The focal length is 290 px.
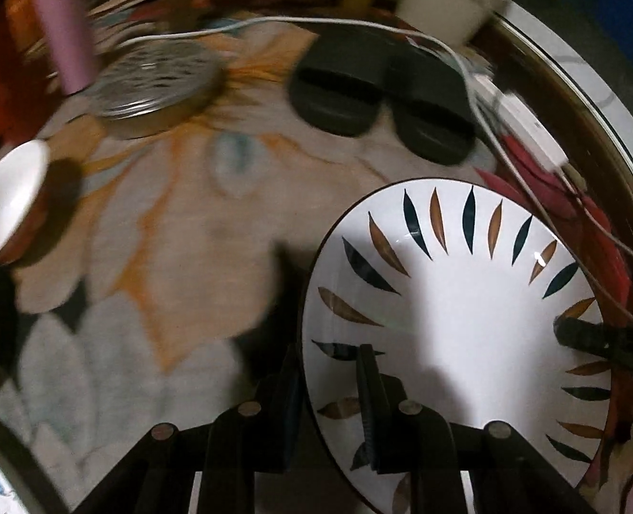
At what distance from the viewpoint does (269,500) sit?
0.428 feet

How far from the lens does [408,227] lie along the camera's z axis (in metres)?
0.163

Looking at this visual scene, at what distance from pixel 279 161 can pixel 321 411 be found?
7.39 inches

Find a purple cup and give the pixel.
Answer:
(65,33)

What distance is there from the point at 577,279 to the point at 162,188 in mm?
309

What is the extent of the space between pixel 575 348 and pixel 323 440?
0.575 ft

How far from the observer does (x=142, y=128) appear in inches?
8.04

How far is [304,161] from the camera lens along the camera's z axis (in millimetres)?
230

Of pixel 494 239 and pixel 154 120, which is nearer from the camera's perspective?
pixel 494 239

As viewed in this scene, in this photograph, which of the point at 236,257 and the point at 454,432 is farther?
the point at 236,257

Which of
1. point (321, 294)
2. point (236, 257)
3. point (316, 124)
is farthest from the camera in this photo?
point (316, 124)

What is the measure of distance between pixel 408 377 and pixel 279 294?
94 mm

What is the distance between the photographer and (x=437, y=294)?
0.516 feet

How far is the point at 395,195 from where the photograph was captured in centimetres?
15.7

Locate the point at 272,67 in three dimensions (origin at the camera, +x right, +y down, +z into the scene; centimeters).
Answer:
(-5.2, -21.5, 28.0)

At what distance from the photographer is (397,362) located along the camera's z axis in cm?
13.3

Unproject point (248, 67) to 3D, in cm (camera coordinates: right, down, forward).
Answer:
(-7.8, -21.4, 27.4)

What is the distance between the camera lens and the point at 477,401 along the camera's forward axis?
0.130 m

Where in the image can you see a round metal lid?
[160, 84]

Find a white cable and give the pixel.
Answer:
(482, 124)
